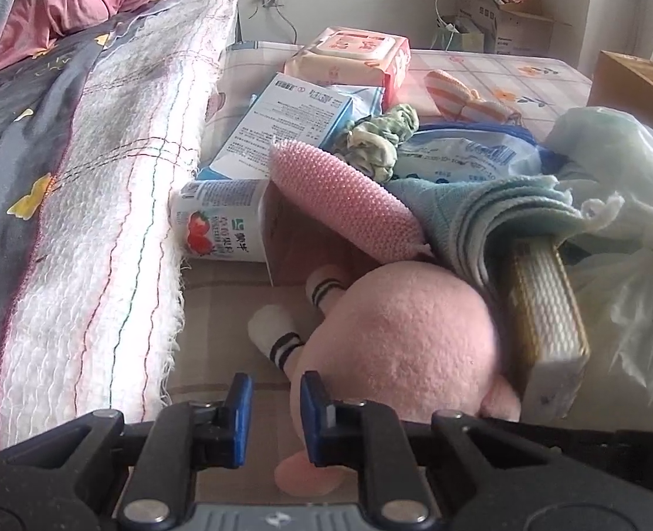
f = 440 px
| point (269, 474) distance to camera (cm) | 19.0 |
| depth to point (274, 302) (cm) | 26.2 |
| 3D distance between point (229, 90) and point (587, 170) (cm) | 38.5 |
| 3D distance between point (274, 302) and point (330, 127) (cm) | 14.3 |
| distant one of point (587, 170), point (229, 90) | point (229, 90) |
